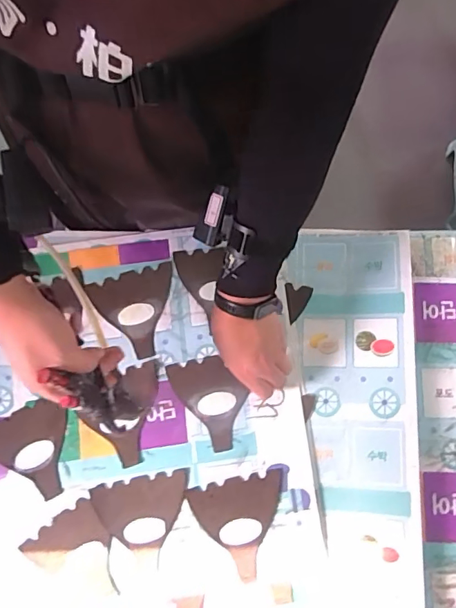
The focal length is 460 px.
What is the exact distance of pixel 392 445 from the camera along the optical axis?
1.893ft

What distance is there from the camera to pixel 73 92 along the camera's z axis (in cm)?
40.2

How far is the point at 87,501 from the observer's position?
24.96 inches

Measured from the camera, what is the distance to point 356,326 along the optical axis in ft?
2.072

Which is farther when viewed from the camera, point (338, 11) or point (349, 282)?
point (349, 282)

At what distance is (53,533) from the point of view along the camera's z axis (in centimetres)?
63.2

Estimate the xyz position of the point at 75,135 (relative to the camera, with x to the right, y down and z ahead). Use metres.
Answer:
(-0.132, -0.151, 0.439)

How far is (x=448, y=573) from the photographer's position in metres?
0.555

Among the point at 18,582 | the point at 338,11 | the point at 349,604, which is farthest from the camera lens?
the point at 18,582

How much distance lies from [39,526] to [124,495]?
111mm

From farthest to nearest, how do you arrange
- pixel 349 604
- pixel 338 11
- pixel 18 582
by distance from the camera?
pixel 18 582, pixel 349 604, pixel 338 11

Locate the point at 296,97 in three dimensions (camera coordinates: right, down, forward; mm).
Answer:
(64, -185, 408)

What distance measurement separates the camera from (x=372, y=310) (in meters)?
0.628

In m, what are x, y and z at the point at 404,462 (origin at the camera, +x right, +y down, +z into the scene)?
(0.228, 0.203, 0.565)

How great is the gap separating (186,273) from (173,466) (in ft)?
0.860

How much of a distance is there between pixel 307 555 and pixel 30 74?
23.38 inches

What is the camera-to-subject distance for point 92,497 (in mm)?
633

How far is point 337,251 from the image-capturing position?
660 mm

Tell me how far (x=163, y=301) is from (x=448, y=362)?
0.411 metres

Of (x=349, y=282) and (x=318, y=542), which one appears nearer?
(x=318, y=542)

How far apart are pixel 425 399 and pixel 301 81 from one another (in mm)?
439

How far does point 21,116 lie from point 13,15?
4.75 inches

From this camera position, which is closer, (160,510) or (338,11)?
(338,11)
